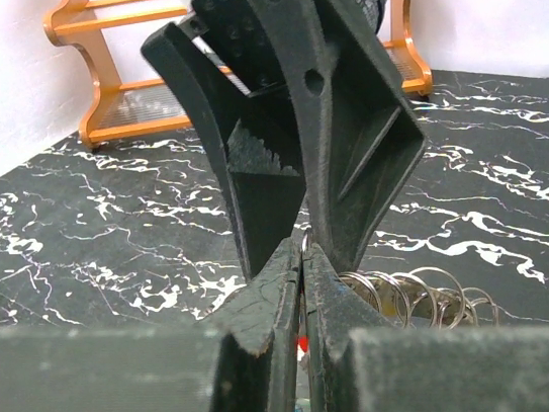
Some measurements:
camera-to-pixel [321, 213] distance (cm) ... 16.0
camera-to-pixel [304, 56] distance (cm) ... 14.9
camera-to-pixel [123, 124] distance (cm) ... 66.6
camera-to-pixel [243, 317] distance (cm) ... 8.2
camera-to-pixel [486, 231] distance (cm) ... 38.3
camera-to-pixel [413, 7] distance (cm) ... 68.6
